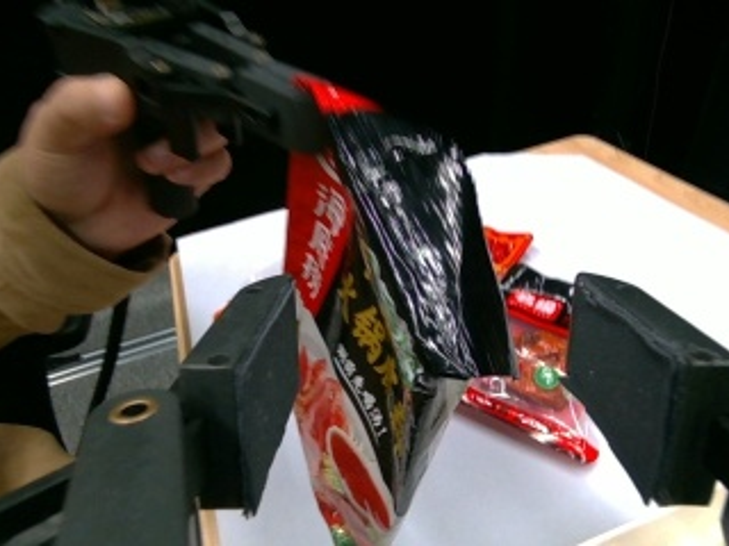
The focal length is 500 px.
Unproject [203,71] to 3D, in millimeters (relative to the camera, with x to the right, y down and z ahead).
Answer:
(-62, -79, 196)

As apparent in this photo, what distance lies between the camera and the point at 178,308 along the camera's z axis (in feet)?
1.555

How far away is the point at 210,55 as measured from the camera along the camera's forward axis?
221 mm

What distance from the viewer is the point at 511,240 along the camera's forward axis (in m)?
0.479

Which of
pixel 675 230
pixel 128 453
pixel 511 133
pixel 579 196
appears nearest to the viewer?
pixel 128 453

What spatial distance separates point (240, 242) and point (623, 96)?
134.0cm

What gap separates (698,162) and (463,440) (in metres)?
1.531

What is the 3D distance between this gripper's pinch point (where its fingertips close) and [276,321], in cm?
3.9

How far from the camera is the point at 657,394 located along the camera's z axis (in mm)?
73

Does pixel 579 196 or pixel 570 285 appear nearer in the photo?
pixel 570 285

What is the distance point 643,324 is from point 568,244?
1.413ft

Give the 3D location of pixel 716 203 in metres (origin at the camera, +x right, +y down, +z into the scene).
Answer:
(0.387, -0.077, 0.521)

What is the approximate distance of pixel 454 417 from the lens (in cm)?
34.1

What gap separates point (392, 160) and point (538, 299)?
0.289 metres

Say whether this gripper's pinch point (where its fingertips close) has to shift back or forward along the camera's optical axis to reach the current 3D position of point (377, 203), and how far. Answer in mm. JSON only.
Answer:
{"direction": "forward", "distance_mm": 39}

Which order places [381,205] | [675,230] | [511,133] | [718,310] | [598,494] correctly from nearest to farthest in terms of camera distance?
[381,205]
[598,494]
[718,310]
[675,230]
[511,133]

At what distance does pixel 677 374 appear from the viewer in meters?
0.068

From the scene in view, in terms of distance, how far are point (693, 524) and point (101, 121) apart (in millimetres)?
359

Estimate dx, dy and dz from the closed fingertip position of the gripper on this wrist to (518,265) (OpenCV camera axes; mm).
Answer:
(121, -14, 318)

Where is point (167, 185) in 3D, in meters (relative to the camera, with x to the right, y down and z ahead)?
(-0.108, -0.048, 0.278)

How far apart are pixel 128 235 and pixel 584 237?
1.326 ft

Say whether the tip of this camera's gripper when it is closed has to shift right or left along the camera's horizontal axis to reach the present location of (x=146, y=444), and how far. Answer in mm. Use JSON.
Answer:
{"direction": "left", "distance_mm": 41}

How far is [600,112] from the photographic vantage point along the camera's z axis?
58.26 inches

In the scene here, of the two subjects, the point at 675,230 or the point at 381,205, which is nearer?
the point at 381,205

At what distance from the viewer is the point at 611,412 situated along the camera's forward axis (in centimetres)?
8.6

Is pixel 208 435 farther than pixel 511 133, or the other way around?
pixel 511 133

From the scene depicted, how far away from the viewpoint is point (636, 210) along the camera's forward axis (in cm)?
51.1
